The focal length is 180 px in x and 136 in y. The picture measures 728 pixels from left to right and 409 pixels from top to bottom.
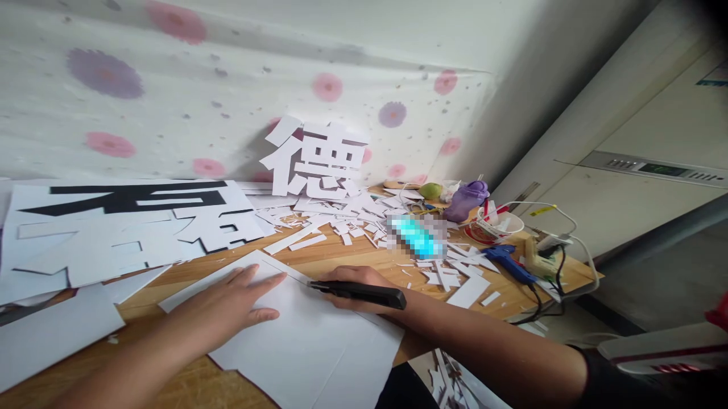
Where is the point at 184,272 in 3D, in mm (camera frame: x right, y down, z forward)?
(-308, 160, 306)

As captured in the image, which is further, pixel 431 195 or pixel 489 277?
pixel 431 195

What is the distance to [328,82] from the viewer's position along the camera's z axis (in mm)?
443

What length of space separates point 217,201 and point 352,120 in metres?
0.467

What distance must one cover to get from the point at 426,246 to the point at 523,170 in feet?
2.471

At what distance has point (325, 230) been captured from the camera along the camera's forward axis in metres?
0.438

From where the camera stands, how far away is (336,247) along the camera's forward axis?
15.44 inches

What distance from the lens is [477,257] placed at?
412mm

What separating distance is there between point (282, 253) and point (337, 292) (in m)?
0.171

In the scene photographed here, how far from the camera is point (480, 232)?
1.498 feet

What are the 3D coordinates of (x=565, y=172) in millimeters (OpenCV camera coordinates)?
(716, -141, 630)

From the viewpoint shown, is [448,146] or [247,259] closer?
[247,259]

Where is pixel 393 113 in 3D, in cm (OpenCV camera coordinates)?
(9.4, -36.8, 55.3)

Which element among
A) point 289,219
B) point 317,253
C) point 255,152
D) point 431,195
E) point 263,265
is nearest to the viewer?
point 263,265

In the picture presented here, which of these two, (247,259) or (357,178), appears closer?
(247,259)

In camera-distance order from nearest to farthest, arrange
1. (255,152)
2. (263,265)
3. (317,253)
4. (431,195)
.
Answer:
(263,265)
(317,253)
(255,152)
(431,195)

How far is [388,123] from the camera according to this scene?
1.868 ft

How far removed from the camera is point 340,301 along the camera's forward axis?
0.244 metres

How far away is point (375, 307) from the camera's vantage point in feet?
0.786

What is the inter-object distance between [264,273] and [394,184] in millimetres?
557

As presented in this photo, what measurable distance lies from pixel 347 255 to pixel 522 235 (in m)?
0.561

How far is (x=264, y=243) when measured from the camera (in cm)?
37.5

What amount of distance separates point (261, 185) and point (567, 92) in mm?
1163
